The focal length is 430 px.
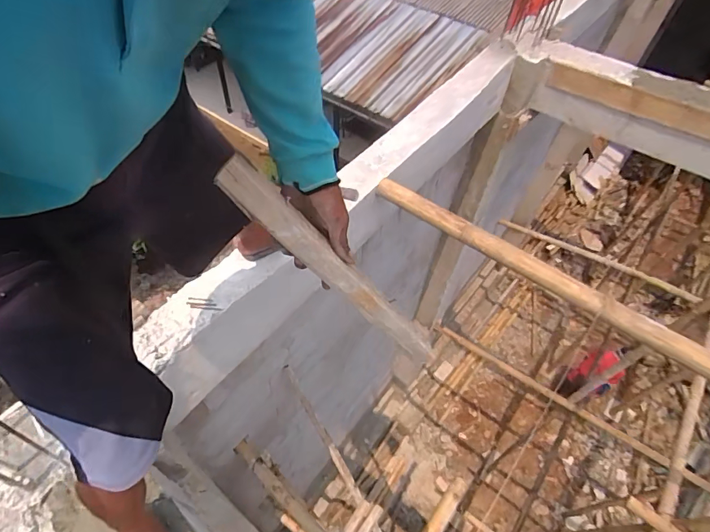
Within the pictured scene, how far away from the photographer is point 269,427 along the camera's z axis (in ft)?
7.55

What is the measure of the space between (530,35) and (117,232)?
233.8cm

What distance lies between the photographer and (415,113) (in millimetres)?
1777

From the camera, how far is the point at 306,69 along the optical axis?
1.538 ft

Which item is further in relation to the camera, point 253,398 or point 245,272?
point 253,398

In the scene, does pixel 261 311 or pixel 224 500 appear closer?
pixel 261 311

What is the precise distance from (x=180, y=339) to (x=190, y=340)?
1.01 inches

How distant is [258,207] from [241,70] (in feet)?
0.49

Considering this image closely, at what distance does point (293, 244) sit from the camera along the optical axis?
0.52 m

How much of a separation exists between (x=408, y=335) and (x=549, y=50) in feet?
6.91

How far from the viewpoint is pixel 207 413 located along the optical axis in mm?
1603

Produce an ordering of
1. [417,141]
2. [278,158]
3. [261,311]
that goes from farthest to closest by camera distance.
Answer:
[417,141], [261,311], [278,158]

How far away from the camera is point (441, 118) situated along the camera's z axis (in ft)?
5.84

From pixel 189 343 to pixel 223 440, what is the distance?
1.17m

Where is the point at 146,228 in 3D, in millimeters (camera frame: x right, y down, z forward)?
(-307, -54, 610)

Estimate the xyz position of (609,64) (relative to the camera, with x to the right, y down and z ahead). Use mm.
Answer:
(1207, -962, 2126)

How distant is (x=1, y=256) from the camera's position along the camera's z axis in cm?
40.4

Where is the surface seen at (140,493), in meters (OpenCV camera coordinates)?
(-0.356, 0.377, 0.691)

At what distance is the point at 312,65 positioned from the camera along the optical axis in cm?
47.7

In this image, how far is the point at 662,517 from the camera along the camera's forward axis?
182.5 centimetres

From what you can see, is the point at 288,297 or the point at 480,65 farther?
the point at 480,65

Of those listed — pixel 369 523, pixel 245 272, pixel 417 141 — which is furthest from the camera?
pixel 369 523

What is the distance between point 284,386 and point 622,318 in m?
1.40
